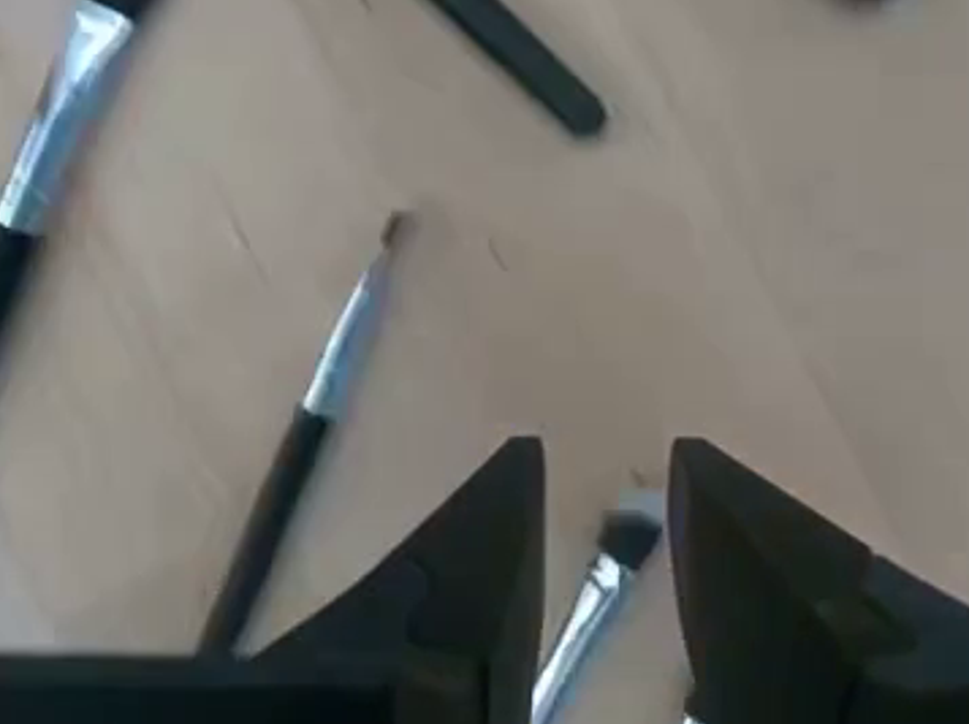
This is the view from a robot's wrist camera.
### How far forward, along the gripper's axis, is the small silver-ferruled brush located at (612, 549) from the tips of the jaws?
33 mm

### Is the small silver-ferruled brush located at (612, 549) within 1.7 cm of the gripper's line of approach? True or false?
false

